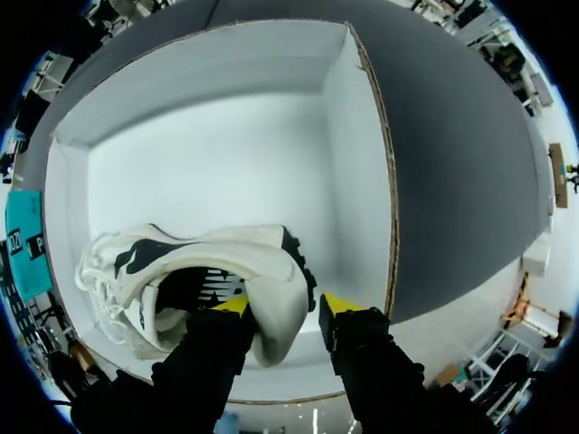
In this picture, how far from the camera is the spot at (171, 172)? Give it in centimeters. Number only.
17.8

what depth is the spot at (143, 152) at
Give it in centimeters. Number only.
17.3

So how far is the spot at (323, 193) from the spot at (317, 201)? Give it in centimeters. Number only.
1.0

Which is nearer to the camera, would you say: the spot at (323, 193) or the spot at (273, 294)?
spot at (273, 294)

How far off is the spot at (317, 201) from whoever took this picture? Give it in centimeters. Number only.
18.7

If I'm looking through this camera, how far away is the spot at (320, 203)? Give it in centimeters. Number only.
18.8

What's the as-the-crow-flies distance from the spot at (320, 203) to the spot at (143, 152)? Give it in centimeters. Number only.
22.3

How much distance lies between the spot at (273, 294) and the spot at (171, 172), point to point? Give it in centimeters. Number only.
17.6

